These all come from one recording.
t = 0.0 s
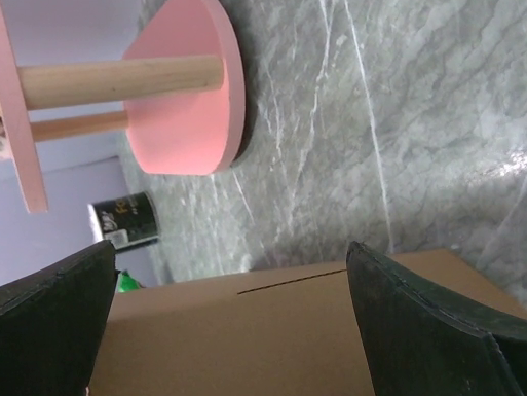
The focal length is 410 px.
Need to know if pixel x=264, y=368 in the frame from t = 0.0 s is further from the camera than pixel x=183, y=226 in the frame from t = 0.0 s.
no
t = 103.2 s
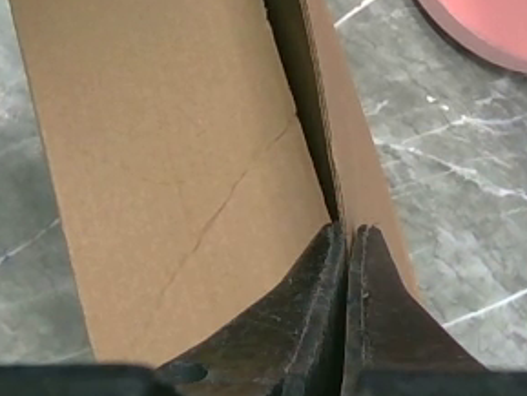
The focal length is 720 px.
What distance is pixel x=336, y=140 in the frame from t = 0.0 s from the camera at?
approx. 277 millimeters
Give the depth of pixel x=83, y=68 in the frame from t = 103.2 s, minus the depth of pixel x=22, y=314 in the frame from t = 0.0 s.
102 millimeters
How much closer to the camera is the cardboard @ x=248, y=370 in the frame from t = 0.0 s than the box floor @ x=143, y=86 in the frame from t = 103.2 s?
40 millimeters
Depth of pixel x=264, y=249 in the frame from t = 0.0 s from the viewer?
approx. 398 millimeters
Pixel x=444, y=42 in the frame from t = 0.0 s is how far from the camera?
approx. 197 millimeters
